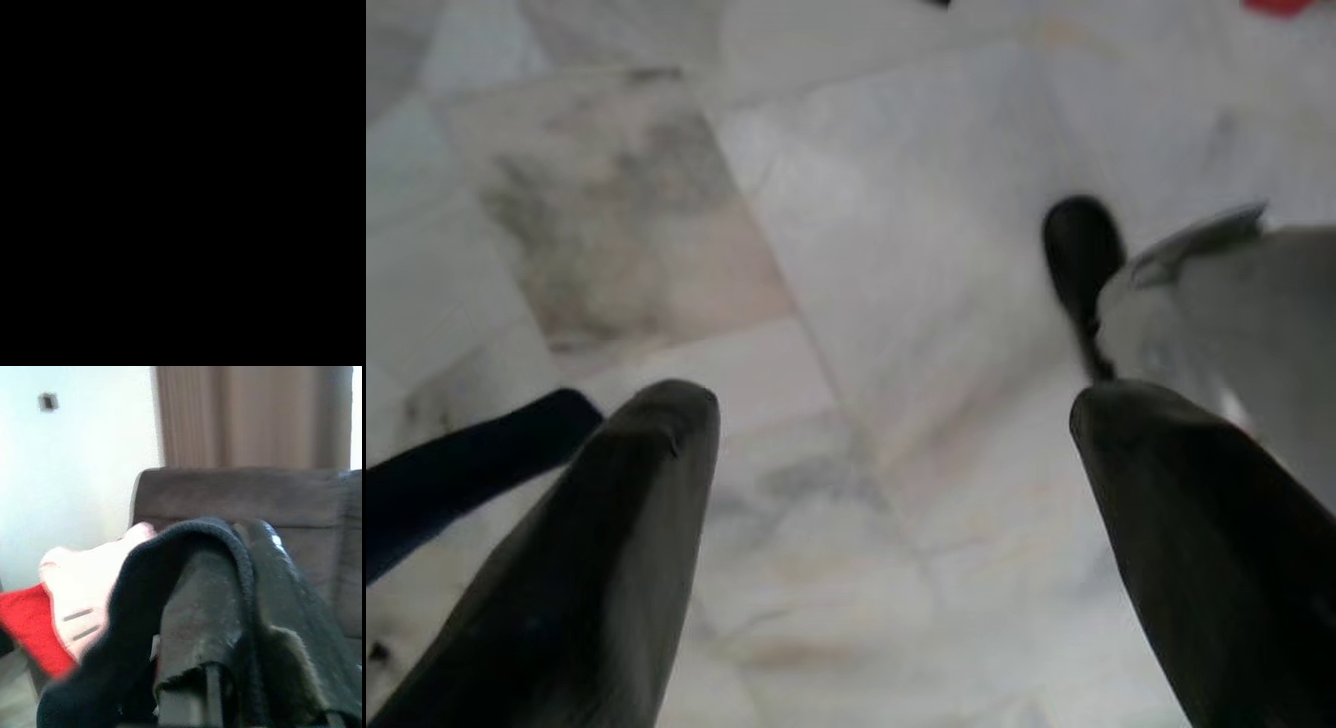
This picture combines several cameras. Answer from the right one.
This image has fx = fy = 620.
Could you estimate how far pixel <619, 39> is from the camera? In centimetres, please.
65.6 cm
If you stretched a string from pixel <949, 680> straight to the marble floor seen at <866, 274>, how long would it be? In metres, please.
0.449 m
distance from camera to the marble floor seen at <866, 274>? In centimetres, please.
63.2 cm
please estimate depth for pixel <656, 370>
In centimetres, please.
69.9 cm
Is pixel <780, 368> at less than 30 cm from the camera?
no
